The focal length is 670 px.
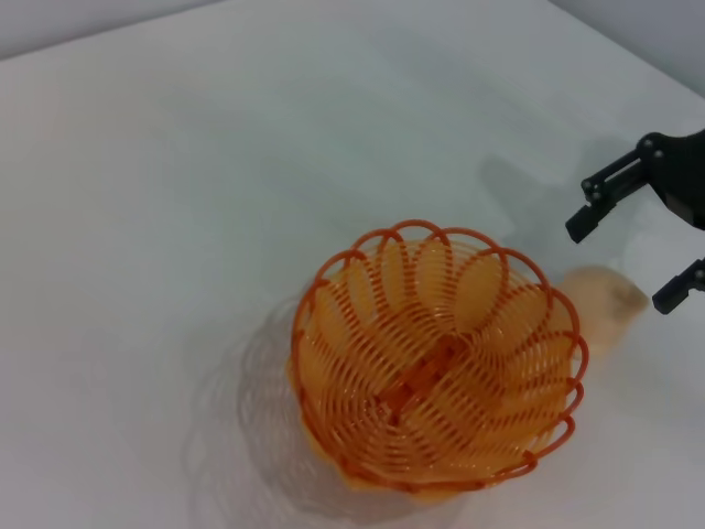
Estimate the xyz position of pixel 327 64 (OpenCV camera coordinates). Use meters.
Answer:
(-0.014, -0.165, 0.547)

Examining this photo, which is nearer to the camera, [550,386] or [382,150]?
[550,386]

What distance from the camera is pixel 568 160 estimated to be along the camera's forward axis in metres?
0.58

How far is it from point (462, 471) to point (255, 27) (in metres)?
0.39

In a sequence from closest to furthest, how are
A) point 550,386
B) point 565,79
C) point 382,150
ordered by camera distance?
1. point 550,386
2. point 382,150
3. point 565,79

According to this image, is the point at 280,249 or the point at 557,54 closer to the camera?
the point at 280,249

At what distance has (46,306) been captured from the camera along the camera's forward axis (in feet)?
1.03

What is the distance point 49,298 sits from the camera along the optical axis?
1.046 feet

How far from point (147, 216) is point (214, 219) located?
0.04 m

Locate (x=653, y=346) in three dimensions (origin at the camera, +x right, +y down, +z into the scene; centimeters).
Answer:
(20.4, 5.2, 44.8)

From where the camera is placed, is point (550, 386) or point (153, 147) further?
point (153, 147)

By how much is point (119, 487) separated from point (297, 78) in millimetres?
343

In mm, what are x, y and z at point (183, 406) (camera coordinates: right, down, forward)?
(-73, 63, 305)

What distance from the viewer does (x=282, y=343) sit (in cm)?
34.7

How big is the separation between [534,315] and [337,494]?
15.9cm

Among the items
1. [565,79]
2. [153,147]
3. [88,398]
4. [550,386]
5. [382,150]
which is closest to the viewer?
[88,398]

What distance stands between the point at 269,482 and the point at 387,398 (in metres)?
0.07

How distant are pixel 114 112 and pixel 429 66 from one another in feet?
0.98

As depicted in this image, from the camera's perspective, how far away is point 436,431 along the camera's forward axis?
32.7 cm

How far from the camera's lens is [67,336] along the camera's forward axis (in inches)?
12.15

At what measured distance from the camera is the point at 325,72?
538 millimetres

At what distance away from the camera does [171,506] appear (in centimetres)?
27.5

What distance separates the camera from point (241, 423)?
0.31m
